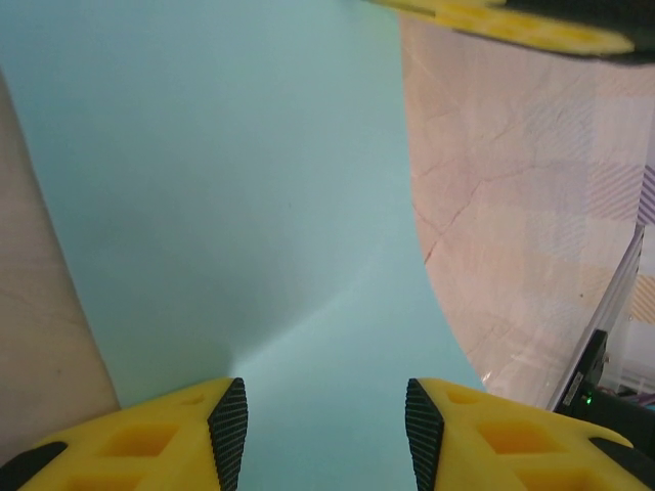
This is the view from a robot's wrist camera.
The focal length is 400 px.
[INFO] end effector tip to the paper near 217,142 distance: 6.1 cm
